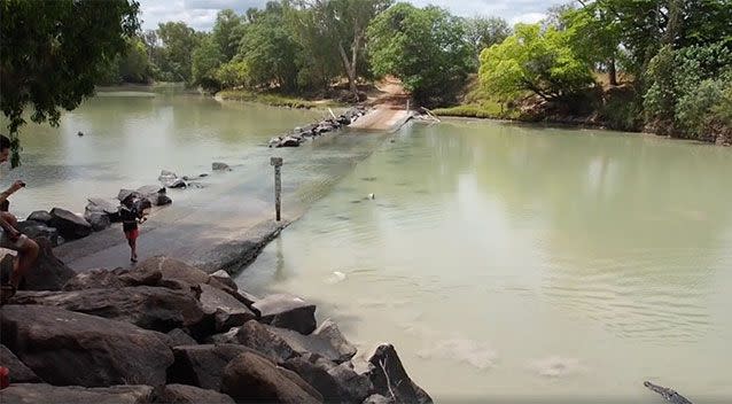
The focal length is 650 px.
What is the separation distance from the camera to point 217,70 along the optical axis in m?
72.1

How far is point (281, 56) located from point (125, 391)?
58379 millimetres

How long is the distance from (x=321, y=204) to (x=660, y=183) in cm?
1115

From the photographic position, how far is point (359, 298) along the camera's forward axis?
1014 centimetres

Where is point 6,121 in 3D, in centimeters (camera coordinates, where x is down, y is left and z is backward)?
(-456, 2030, -3688)

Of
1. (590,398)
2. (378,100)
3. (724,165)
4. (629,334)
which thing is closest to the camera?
(590,398)

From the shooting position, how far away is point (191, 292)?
687 cm

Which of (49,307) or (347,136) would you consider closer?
(49,307)

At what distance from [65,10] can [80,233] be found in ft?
14.5

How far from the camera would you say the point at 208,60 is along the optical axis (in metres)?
74.2

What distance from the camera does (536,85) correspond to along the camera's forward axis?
40.2m

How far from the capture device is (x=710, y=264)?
480 inches

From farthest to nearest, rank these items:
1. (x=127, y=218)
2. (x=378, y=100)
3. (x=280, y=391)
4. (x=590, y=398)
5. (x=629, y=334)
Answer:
1. (x=378, y=100)
2. (x=127, y=218)
3. (x=629, y=334)
4. (x=590, y=398)
5. (x=280, y=391)

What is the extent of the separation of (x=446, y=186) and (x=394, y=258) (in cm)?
807

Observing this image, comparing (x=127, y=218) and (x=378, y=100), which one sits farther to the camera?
(x=378, y=100)

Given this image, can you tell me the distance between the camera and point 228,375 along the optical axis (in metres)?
4.99

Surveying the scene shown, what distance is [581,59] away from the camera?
3706 centimetres

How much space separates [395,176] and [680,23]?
70.5 ft

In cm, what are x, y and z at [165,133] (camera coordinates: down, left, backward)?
(-368, 1079, -3522)

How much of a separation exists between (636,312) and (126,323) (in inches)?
288

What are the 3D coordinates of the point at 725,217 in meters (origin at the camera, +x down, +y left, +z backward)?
(0.38, -8.82, -16.02)

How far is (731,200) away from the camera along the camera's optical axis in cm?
1803

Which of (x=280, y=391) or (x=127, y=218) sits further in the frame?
(x=127, y=218)
